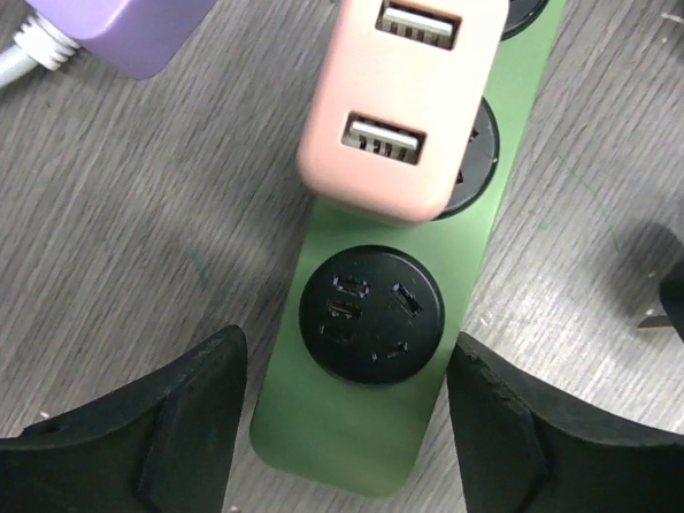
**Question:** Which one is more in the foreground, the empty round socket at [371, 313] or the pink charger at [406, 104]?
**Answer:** the pink charger

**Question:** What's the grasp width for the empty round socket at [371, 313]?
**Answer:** approx. 3.6 cm

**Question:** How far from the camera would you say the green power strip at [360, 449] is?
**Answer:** approx. 12.9 cm

